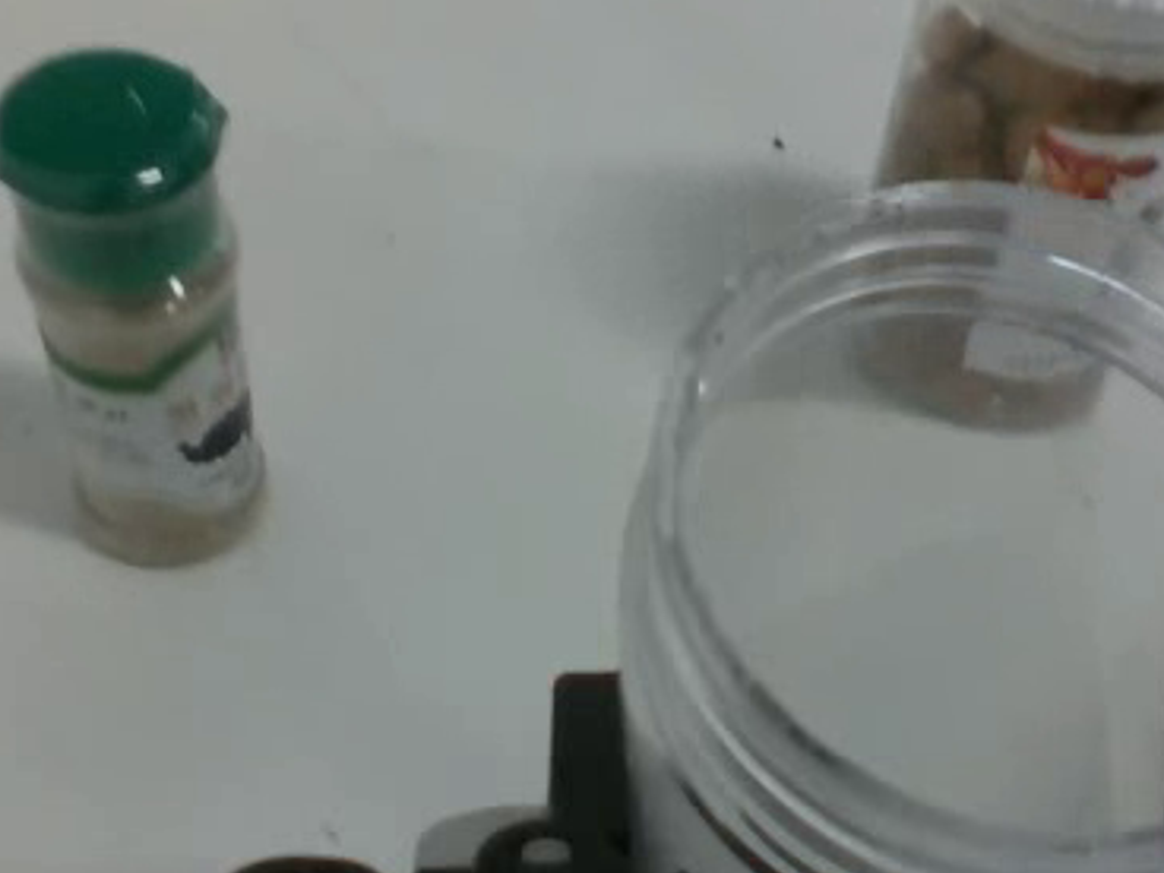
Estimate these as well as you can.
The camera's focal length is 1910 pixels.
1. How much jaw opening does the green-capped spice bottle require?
0.033m.
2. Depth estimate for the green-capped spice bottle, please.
0.304m.
